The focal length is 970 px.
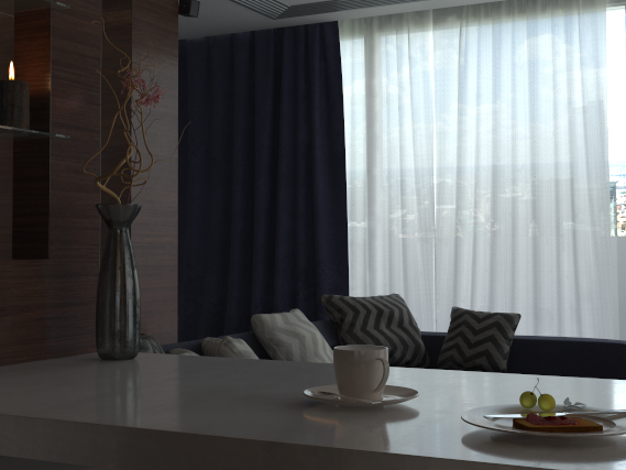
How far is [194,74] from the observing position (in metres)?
7.08

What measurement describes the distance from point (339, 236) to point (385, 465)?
5.45m

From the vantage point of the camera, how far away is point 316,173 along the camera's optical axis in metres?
6.63

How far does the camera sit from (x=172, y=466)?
129cm

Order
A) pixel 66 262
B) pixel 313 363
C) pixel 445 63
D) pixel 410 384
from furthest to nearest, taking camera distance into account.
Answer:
pixel 445 63
pixel 66 262
pixel 313 363
pixel 410 384

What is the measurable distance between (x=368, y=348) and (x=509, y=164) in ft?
15.7

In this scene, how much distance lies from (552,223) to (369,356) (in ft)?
15.7

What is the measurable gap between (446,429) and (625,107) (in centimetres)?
506

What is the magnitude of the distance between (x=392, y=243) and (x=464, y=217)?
1.73ft

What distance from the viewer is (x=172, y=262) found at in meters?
5.70

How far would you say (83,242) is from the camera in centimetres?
223

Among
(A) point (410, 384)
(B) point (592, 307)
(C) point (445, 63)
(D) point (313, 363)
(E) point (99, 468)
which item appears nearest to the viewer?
(E) point (99, 468)

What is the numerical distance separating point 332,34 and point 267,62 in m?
0.51

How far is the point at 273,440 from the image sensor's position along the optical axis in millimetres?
1224

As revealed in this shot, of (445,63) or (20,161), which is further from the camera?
(445,63)

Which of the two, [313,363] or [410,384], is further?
[313,363]

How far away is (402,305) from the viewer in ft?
18.6

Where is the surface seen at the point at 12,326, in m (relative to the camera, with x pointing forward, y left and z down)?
(2.03, 0.63, 0.19)

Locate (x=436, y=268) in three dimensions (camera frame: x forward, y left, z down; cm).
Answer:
(634, -80, 21)

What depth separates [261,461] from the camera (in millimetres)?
1229

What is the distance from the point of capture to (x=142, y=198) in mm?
5439

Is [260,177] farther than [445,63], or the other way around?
[260,177]

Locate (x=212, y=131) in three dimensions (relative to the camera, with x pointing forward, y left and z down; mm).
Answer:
(7005, 725, -749)
